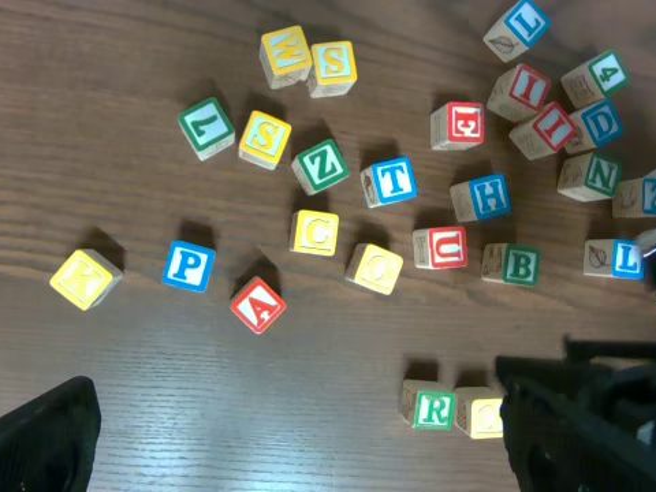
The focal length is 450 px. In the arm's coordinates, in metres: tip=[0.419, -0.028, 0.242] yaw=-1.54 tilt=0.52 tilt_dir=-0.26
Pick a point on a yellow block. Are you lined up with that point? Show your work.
Yellow block: pixel (313, 224)
Where the gripper would land: (243, 306)
Gap right in the picture ≈ 0.049 m
Gap up in the picture ≈ 0.059 m
Picture right, in the arm's axes = (cos(yaw), sin(yaw)) = (cos(-1.54), sin(-1.54)) = (0.031, -1.000)
Picture up, in the arm's axes = (-sin(yaw), cos(yaw)) = (1.000, 0.031)
Move = gap right × picture right + gap up × picture up = 0.049 × (0.031, -1.000) + 0.059 × (1.000, 0.031) = (0.061, -0.047) m
New position = tip + move = (0.419, -0.028) + (0.061, -0.047) = (0.480, -0.075) m
Length of the move = √(0.061² + (-0.047)²) = 0.077 m
Lined up (within 0.02 m)? 0.077 ≥ 0.02, so no
